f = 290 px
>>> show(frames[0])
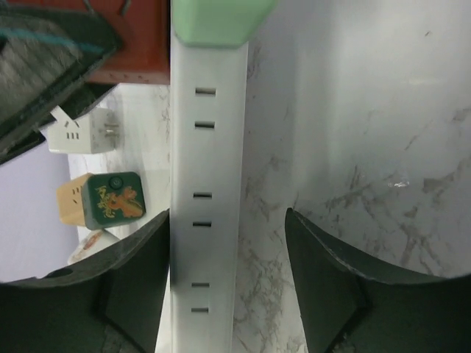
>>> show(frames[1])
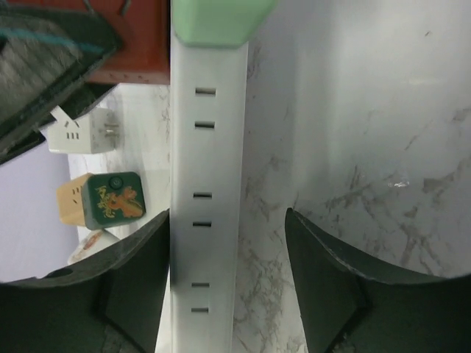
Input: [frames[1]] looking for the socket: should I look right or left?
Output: left
